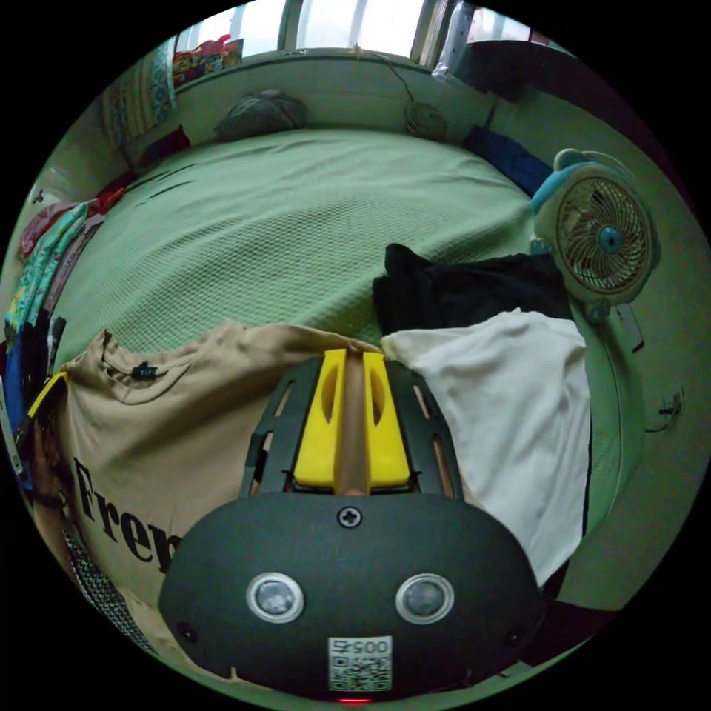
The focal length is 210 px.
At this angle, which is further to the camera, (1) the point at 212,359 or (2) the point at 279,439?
(1) the point at 212,359

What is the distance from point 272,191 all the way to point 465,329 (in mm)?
380

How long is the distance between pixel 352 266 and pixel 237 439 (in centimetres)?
20.3

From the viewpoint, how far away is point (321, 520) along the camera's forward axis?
0.04 meters

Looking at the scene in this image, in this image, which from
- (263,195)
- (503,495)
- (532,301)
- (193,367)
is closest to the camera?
(503,495)

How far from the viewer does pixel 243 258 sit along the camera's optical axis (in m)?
0.21

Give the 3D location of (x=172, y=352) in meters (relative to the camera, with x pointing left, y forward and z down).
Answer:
(0.190, 0.163, -0.008)

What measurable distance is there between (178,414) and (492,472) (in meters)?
0.25

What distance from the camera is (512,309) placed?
18.0 cm

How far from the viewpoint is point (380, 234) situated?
0.24 metres

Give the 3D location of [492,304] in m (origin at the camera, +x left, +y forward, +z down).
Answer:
(-0.138, 0.181, -0.057)

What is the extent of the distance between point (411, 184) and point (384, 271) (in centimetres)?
33.0

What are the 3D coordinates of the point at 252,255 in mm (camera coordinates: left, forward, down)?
(126, 211, -124)

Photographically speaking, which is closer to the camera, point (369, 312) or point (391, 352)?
point (391, 352)

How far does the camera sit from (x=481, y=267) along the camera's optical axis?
20.0 cm

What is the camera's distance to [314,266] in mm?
212

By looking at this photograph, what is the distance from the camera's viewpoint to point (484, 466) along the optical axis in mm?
115

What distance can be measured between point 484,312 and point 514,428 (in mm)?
110

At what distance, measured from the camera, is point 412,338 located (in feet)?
0.44

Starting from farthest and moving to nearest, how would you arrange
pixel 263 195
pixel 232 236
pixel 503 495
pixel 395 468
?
pixel 263 195 > pixel 232 236 > pixel 503 495 > pixel 395 468

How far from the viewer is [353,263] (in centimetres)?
21.6

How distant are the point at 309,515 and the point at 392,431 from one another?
42 millimetres
